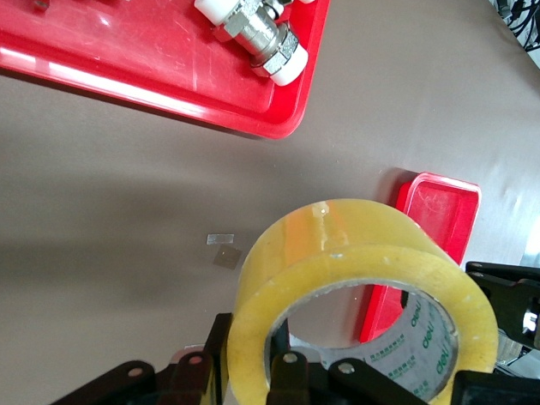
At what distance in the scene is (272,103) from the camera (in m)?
0.357

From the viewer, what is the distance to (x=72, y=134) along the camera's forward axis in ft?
0.846

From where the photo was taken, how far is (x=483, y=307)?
0.411 ft

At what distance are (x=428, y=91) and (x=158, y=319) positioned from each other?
507 millimetres

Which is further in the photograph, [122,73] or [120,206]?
[120,206]

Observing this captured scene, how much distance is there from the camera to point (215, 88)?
317 millimetres

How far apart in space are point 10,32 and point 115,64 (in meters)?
0.064

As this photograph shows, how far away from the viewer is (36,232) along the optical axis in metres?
0.259

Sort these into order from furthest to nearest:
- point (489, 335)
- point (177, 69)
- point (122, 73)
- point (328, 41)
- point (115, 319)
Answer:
point (328, 41) > point (115, 319) > point (177, 69) > point (122, 73) > point (489, 335)

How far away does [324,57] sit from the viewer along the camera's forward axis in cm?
38.5

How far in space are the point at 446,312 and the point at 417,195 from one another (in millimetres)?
496

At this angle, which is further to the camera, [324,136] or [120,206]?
[324,136]

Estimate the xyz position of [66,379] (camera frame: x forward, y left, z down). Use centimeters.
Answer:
(30.0, 18.6, 16.2)

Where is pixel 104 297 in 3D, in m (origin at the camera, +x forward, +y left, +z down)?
(0.302, 0.152, 0.087)

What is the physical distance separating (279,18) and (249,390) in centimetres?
31.6

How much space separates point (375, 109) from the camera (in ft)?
1.509

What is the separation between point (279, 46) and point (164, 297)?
0.873 ft

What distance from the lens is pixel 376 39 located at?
429mm

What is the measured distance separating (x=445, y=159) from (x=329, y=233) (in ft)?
1.883

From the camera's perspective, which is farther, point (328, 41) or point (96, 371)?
point (328, 41)

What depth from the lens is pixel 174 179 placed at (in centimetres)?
31.5

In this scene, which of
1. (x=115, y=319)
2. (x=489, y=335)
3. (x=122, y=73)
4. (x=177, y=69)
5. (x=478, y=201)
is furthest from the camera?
(x=478, y=201)

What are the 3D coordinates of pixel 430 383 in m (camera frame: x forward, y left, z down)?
(0.148, -0.073, 0.082)
